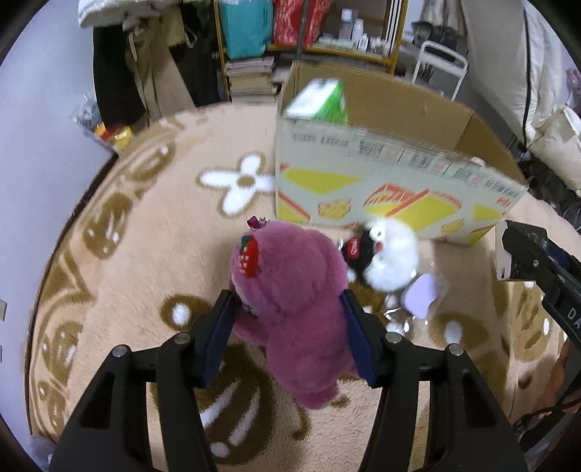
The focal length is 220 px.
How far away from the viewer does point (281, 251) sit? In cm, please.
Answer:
approx. 9.5 centimetres
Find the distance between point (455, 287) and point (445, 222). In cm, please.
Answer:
approx. 7.2 centimetres
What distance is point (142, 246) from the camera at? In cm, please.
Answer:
approx. 20.1 centimetres
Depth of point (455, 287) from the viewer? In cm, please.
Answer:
approx. 18.5 centimetres
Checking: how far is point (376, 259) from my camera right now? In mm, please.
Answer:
approx. 161 millimetres
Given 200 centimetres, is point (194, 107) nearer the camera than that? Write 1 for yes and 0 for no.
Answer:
1
